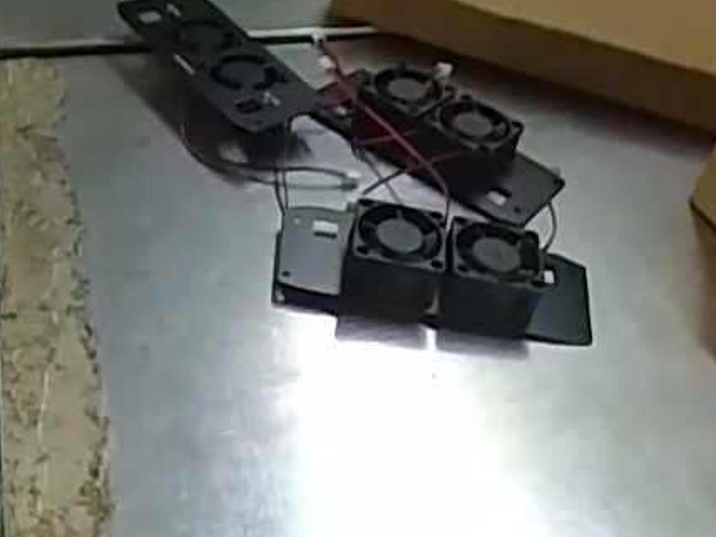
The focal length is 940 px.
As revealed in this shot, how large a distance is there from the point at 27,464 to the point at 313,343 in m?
0.126

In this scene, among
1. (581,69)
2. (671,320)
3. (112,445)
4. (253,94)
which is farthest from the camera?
(581,69)

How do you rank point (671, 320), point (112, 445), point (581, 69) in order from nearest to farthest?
1. point (112, 445)
2. point (671, 320)
3. point (581, 69)

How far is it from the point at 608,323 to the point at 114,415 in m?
0.222

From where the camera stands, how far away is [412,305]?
0.409 meters

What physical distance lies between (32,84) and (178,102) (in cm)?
8.3

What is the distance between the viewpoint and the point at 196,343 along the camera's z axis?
1.268ft

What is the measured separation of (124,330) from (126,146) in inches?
4.91

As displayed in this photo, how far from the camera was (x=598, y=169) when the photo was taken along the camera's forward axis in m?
0.534

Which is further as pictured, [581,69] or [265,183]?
[581,69]

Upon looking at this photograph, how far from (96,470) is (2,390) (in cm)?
5.4

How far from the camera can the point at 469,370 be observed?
407 mm

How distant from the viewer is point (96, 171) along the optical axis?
0.456 meters

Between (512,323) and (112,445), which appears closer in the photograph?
(112,445)

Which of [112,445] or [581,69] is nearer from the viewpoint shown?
[112,445]

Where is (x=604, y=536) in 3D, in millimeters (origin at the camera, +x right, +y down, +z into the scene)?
(86, 95, 348)

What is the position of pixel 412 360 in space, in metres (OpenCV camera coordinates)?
(0.022, 0.039, 0.403)

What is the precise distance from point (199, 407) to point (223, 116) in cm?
17.9

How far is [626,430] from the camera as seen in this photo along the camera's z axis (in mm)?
388

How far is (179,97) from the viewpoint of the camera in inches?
19.70

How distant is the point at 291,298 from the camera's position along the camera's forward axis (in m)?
0.410

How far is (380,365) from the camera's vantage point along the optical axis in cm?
39.4

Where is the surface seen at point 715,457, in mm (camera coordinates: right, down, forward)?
(136, 72, 382)
